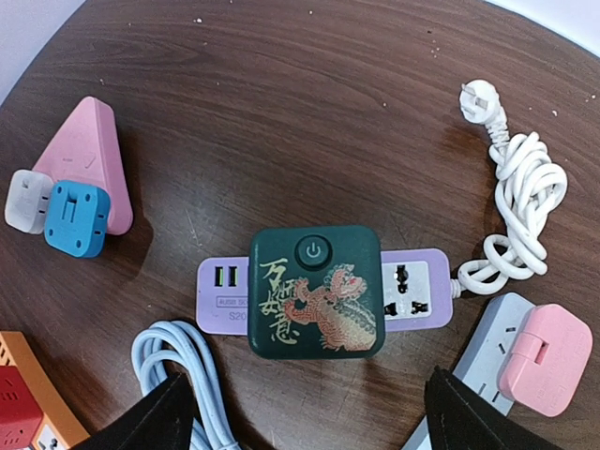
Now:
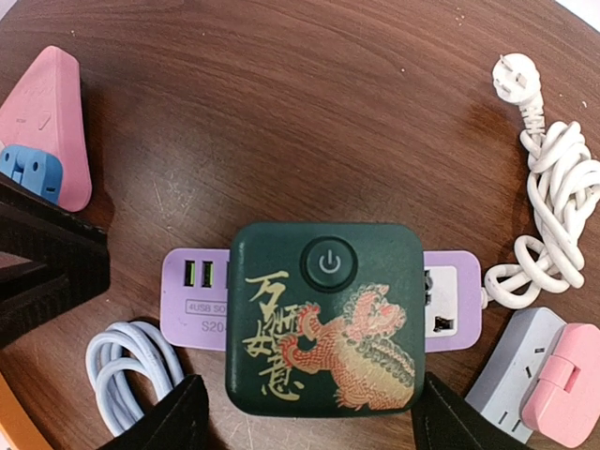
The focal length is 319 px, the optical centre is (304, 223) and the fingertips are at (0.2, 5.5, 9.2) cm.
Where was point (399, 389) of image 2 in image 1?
[365, 336]
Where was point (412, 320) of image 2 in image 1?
[371, 287]
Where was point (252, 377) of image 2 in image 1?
[265, 329]
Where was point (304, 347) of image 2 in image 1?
[299, 307]
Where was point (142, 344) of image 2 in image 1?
[180, 337]
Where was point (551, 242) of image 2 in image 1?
[513, 237]
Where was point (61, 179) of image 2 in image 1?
[109, 208]
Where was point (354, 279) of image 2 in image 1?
[331, 261]
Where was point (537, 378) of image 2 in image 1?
[510, 353]
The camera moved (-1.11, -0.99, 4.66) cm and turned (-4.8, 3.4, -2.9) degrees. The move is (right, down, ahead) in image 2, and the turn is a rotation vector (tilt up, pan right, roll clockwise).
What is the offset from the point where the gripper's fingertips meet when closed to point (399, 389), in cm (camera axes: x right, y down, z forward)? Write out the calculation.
Same point in image 1: (365, 336)
Lens distortion: too large to triangulate
Depth by eye ≈ 7.5 cm
Right of the camera ≈ 2.6 cm
Down from the camera ≈ 4.5 cm
From the fingertips = (right, down, depth) - fingertips = (2.6, 4.5, 7.5) - (0.2, 5.5, 9.2) = (2.4, -1.0, -1.7) cm
Would the fingertips close on that exact spot? maybe
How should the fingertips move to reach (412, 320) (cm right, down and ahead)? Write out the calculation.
Same point in image 1: (371, 287)
Lens distortion: too large to triangulate
Depth by eye ≈ 8.0 cm
Right of the camera ≈ 2.9 cm
Down from the camera ≈ 2.6 cm
From the fingertips = (right, down, depth) - fingertips = (2.9, 2.6, 8.0) - (0.2, 5.5, 9.2) = (2.7, -2.9, -1.2) cm
Would the fingertips close on that exact spot? no
